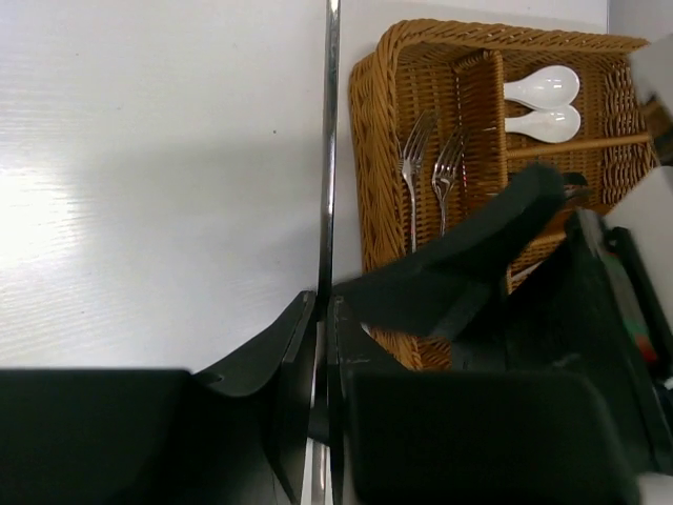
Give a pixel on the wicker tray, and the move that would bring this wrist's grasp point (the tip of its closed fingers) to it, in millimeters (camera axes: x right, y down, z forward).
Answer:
(369, 159), offset (32, -92, 173)

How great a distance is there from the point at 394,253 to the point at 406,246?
7.7cm

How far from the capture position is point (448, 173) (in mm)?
385

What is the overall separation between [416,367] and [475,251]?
7.81 inches

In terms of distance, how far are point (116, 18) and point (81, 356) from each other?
0.696 ft

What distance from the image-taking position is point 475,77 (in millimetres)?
357

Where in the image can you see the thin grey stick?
(331, 159)

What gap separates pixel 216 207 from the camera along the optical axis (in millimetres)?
294

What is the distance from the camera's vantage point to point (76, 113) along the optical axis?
0.808ft

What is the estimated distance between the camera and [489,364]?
0.161 m

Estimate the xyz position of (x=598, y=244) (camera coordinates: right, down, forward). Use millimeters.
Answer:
(80, -4, 125)

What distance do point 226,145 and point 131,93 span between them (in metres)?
0.066

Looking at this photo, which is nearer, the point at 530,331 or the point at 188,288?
the point at 530,331

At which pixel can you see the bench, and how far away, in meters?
(159, 159), 0.272 meters

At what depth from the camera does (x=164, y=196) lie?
0.276 metres

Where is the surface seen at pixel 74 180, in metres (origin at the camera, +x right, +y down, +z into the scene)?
(-0.160, -0.046, 0.250)

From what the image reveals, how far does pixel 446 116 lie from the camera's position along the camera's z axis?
0.381 m

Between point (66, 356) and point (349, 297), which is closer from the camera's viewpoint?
point (349, 297)

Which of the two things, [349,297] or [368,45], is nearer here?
[349,297]

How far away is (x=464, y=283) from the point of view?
16.3 centimetres
